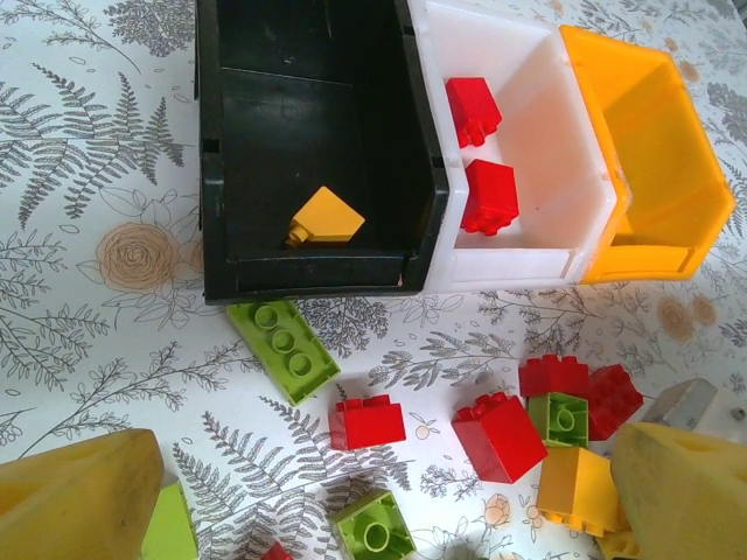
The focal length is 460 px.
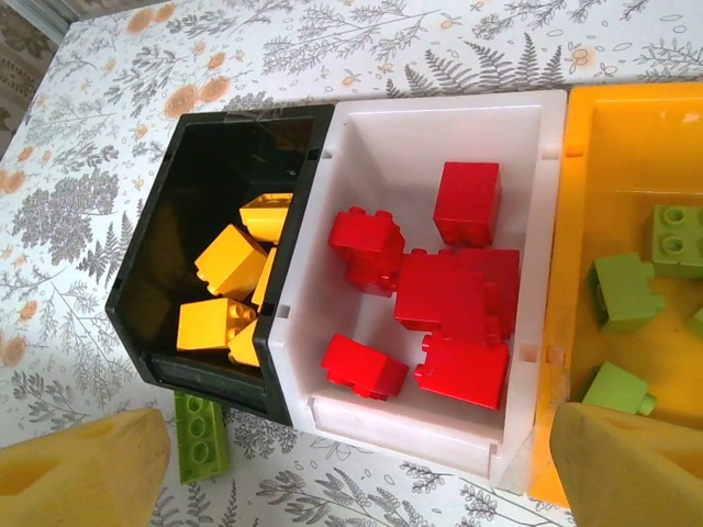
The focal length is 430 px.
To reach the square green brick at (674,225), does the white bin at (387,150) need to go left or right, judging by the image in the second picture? Right
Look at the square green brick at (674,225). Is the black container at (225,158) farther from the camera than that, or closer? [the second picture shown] Farther
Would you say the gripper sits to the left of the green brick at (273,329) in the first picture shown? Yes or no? No
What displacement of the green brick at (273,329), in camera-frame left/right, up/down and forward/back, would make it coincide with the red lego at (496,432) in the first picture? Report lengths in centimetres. Right 12.3 cm; down 5.7 cm; forward 0.2 cm
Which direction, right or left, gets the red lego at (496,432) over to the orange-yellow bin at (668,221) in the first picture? Right
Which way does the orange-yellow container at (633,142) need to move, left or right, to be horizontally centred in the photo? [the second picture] Left
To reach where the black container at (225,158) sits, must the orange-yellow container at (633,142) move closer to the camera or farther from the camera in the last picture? Farther
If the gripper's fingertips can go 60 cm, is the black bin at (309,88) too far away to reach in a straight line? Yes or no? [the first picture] No
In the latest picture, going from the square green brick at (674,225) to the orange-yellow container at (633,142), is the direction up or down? Up
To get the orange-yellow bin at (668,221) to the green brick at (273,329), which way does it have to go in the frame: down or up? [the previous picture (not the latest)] Down
